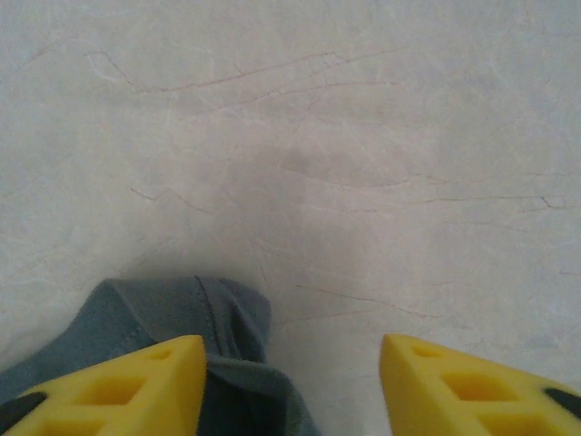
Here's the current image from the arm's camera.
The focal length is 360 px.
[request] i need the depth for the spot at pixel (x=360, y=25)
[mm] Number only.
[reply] 132
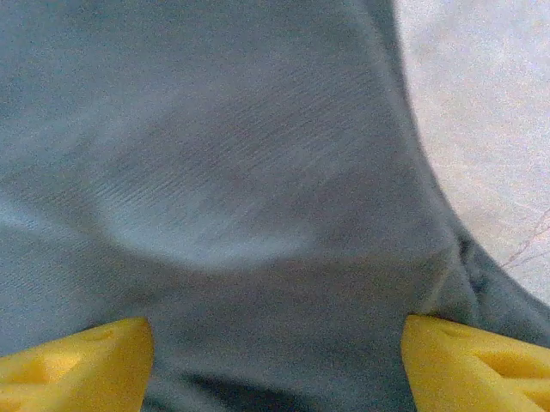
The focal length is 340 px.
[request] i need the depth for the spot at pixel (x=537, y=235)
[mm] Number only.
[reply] 99
